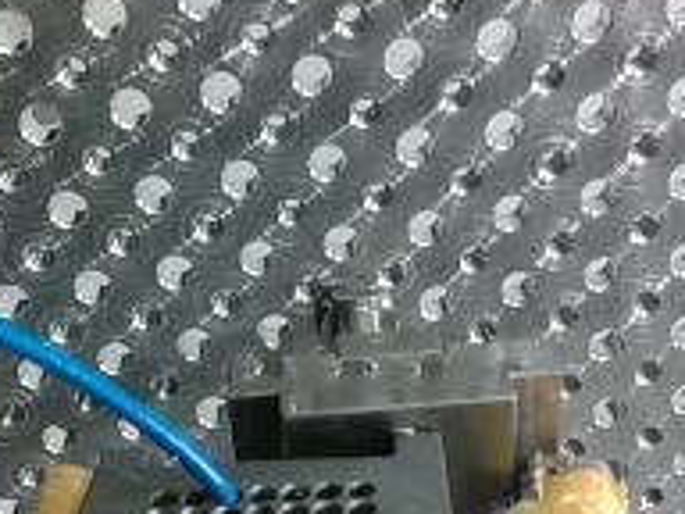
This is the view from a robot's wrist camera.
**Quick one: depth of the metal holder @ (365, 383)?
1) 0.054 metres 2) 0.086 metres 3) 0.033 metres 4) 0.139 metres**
4

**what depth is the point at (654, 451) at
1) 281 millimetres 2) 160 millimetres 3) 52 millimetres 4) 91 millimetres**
1

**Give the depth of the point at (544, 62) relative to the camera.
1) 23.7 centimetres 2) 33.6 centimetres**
1

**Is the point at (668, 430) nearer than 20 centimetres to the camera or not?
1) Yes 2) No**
2

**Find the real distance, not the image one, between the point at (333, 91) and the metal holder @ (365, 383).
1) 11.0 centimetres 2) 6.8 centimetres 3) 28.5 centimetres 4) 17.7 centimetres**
1

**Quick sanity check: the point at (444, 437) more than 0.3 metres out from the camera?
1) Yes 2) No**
2

